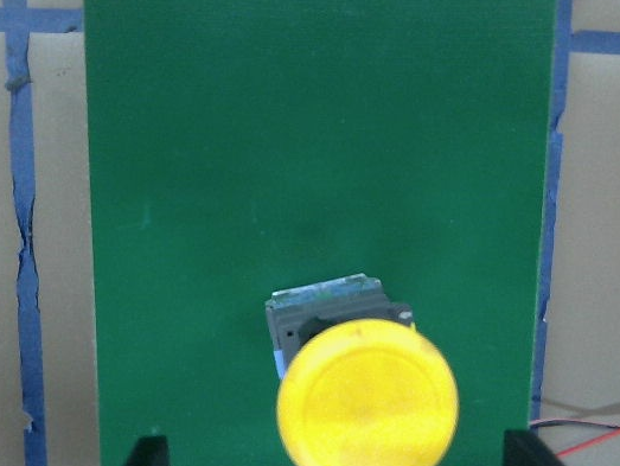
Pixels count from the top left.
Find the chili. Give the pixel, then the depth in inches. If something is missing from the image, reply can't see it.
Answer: can't see it
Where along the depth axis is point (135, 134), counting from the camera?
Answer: around 6.7 in
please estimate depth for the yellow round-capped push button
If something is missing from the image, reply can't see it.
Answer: around 5.0 in
